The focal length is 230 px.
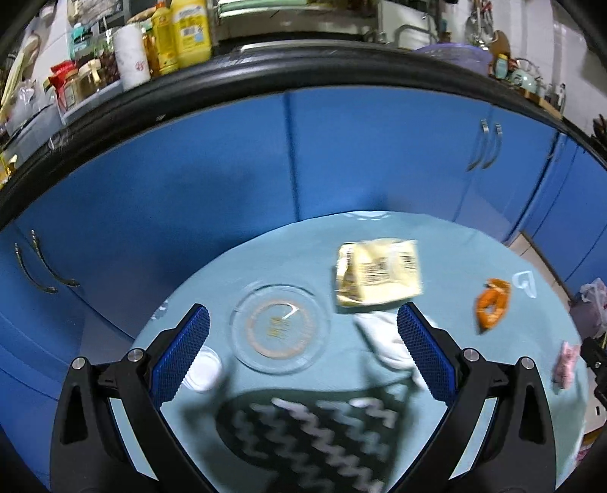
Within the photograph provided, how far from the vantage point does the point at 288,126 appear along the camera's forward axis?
205 mm

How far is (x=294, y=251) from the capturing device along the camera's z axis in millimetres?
253

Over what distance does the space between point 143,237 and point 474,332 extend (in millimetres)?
359

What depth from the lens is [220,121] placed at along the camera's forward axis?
6.96 inches

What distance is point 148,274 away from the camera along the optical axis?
0.858 feet

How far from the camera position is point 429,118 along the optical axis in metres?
0.243

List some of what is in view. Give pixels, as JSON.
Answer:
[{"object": "glass dish", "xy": [280, 329]}]

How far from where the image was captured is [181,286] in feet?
0.746

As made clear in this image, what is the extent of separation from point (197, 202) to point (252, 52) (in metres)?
0.160

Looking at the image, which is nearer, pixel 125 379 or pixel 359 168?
pixel 125 379

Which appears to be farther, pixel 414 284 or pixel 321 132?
pixel 321 132

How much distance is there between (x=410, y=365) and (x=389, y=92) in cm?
26.3

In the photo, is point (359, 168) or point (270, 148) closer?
point (270, 148)

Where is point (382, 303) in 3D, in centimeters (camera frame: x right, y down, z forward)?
(6.6, 4.9, 18.2)

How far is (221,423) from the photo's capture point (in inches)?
5.25

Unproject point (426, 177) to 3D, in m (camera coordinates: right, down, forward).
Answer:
(0.196, -0.106, 0.322)

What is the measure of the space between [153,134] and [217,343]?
0.192 m

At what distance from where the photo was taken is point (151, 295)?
290 mm
